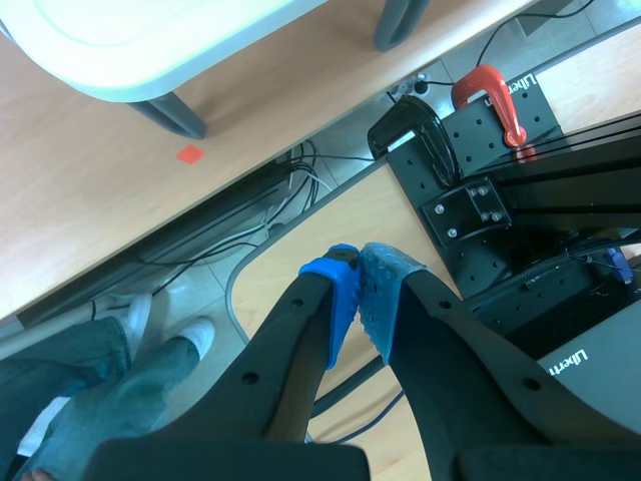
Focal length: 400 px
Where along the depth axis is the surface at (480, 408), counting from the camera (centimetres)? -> 7.2 cm
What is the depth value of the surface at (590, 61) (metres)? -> 0.449 m
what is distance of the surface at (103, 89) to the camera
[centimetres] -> 22.4 cm
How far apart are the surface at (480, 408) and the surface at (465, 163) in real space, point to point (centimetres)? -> 40.7 cm
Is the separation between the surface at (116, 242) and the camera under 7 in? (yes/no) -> No
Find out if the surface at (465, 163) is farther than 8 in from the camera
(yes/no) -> Yes
